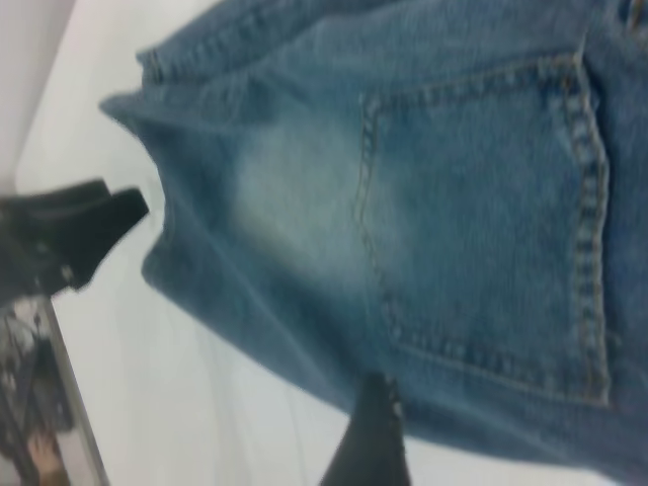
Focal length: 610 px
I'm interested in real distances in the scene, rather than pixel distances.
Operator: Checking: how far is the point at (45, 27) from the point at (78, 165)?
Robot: Approximately 15.4cm.
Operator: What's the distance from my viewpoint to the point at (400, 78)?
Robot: Looks like 24.7cm.
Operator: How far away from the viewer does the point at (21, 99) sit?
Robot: 78.2cm, roughly.
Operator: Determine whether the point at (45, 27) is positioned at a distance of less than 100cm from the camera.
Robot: yes
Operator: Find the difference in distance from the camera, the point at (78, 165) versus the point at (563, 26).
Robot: Estimated 46.0cm.
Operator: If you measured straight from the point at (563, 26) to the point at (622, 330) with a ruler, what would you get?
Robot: About 9.7cm apart.
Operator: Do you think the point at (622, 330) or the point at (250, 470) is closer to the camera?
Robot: Looks like the point at (622, 330).
